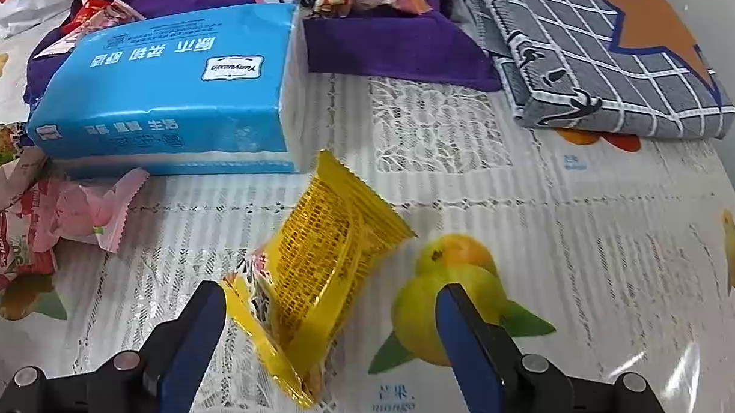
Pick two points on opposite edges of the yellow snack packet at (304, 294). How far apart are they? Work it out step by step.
Actual size ~ 7.9 cm
Edge pixels: (258, 355), (379, 196)
Size in the image = sqrt((379 - 258)**2 + (355 - 196)**2) = 200 px
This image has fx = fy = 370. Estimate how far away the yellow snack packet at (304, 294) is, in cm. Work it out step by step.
Distance from the camera = focal length * actual size / size in the image = 370 * 7.9 / 200 = 14.6 cm
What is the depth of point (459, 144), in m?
0.201
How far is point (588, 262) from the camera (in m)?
0.158
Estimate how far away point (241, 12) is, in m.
0.180
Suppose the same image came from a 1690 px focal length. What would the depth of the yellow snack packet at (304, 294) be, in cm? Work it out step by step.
Distance from the camera = focal length * actual size / size in the image = 1690 * 7.9 / 200 = 66.8 cm
